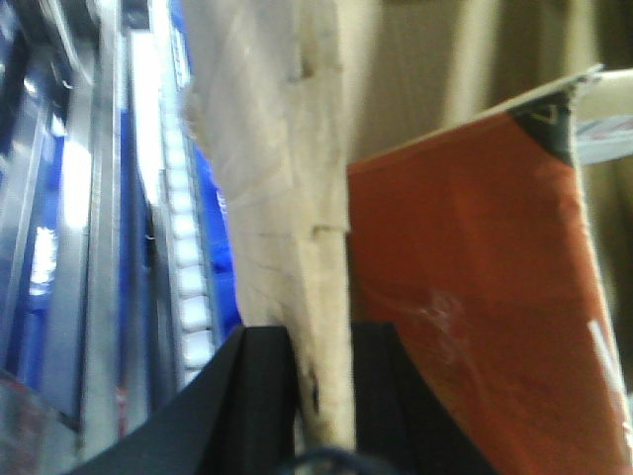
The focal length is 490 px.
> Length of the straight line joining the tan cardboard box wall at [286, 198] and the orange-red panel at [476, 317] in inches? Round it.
5 in
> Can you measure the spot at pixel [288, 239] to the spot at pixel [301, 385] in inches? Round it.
1 in
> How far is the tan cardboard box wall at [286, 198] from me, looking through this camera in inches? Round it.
3 in
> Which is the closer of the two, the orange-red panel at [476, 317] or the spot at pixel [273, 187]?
The spot at pixel [273, 187]
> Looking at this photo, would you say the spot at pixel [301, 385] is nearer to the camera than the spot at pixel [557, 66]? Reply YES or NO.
YES
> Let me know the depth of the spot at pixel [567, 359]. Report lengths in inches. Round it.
5 in
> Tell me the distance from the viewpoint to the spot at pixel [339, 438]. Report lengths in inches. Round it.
3 in
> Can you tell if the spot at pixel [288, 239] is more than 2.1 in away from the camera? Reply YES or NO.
YES
